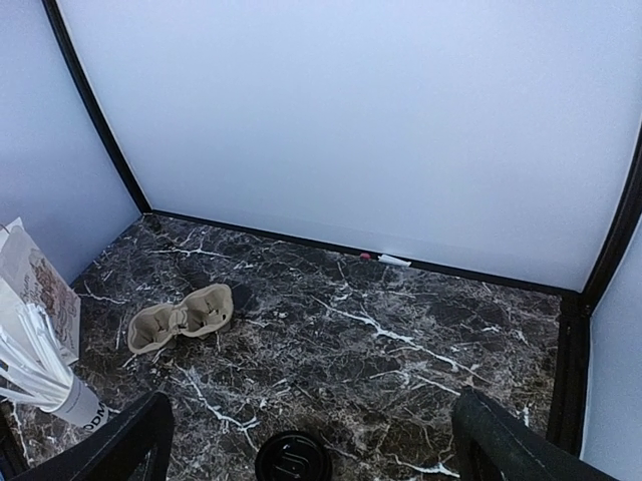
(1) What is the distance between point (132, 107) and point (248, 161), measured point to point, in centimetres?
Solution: That's roughly 37.5cm.
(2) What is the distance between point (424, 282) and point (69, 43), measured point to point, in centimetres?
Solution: That's roughly 107.1cm.
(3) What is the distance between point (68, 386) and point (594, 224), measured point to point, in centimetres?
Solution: That's roughly 83.3cm.
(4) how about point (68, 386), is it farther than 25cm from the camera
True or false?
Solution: true
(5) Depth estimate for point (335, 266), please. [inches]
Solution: It's about 25.4in away.
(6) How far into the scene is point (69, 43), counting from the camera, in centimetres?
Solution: Depth: 68.1cm.
